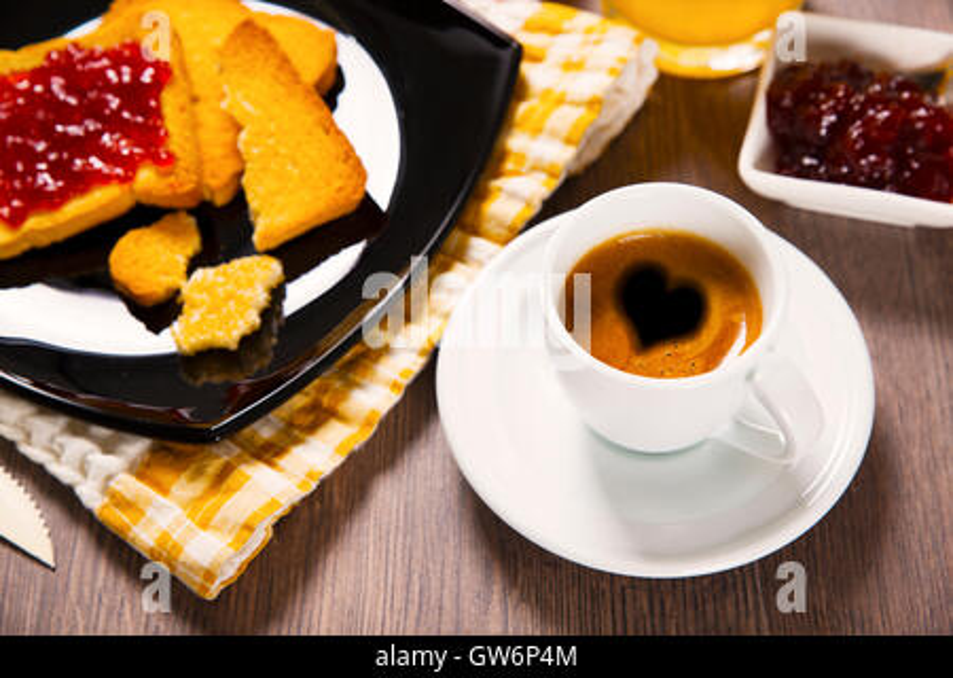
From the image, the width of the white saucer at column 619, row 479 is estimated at 122mm.
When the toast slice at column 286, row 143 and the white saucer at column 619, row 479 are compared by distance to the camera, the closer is the white saucer.
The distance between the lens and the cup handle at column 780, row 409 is 374mm.
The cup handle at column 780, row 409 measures 24mm across.
